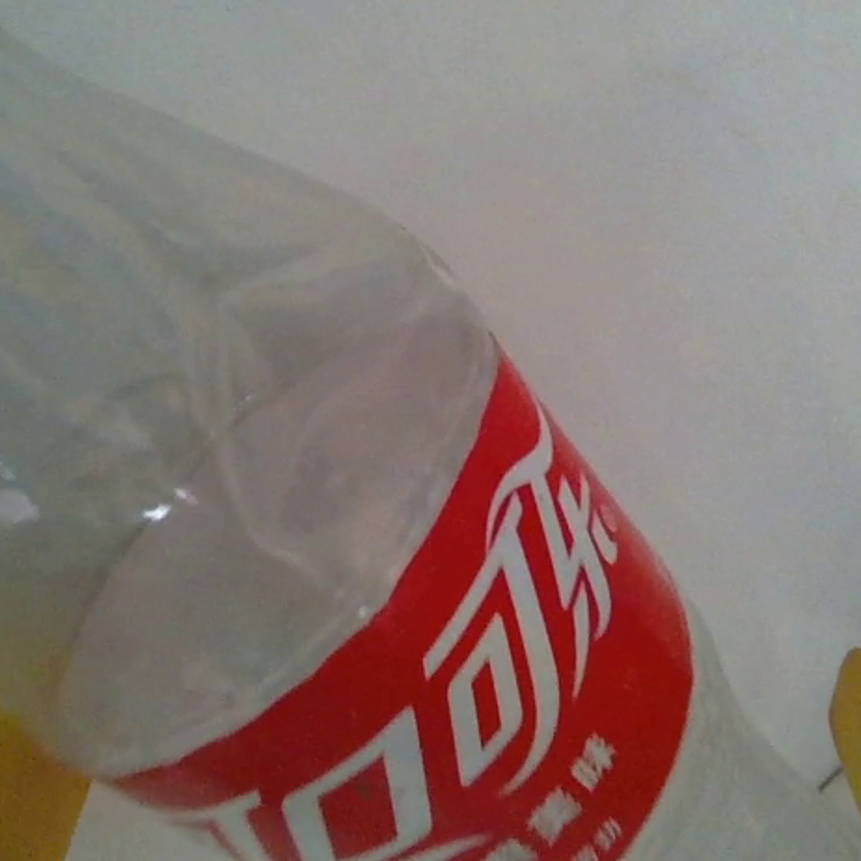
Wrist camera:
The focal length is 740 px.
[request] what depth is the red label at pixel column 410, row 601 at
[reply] The estimated depth of the red label at pixel column 410, row 601 from the camera is 6.1 cm.
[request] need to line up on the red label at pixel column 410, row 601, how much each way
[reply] Depth aside, aligning with the red label at pixel column 410, row 601 needs a move of 0.5 cm left and 3.1 cm up.
